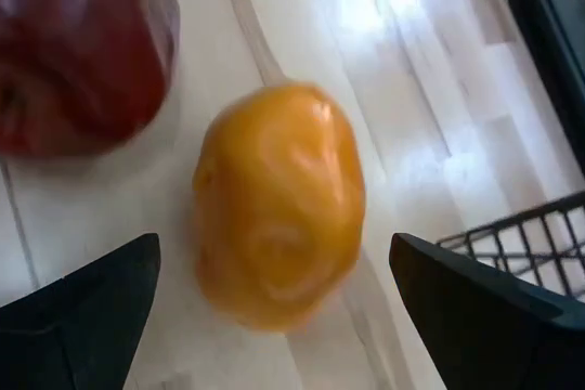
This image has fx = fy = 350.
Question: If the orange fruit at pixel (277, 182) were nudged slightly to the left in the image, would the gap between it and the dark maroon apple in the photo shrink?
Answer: Yes.

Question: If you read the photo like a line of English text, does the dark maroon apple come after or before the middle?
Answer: Before.

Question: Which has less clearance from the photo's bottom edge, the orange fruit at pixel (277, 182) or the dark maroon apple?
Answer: The orange fruit.

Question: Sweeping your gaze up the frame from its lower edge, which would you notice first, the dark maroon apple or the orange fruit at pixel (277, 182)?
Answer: The orange fruit.

